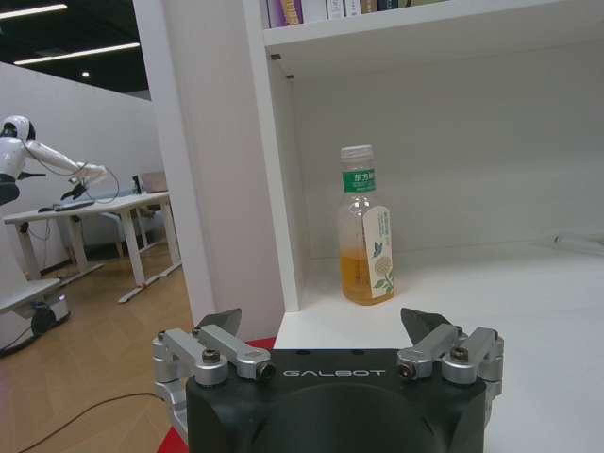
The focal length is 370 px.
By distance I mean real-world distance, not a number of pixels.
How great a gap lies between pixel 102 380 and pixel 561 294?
1.975m

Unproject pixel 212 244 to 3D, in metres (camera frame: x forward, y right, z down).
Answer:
(0.751, -0.183, 0.026)

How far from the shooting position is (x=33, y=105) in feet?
12.667

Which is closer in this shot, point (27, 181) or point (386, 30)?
point (386, 30)

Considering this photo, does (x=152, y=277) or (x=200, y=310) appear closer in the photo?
(x=200, y=310)

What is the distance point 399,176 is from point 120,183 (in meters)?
5.007

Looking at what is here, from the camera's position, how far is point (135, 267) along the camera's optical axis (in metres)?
3.002

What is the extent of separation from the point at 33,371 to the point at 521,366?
2409 mm

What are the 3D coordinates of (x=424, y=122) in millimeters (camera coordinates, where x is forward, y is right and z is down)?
(651, 213, -194)

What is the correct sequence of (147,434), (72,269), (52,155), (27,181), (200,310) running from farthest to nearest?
(72,269), (27,181), (52,155), (147,434), (200,310)

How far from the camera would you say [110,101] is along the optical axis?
16.692ft

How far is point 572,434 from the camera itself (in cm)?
23.4

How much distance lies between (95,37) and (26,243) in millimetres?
4361

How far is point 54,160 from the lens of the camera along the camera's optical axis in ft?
8.091

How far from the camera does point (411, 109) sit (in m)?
0.649

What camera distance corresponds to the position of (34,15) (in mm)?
5950

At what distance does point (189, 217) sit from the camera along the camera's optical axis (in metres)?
0.732

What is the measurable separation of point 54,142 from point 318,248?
174.07 inches

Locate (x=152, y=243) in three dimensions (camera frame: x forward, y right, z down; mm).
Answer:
(4703, -1913, 137)

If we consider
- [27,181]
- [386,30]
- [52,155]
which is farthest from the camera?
[27,181]

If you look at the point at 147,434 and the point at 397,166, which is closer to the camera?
the point at 397,166

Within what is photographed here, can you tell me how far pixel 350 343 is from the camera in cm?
39.7

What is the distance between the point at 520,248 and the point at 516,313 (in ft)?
0.894
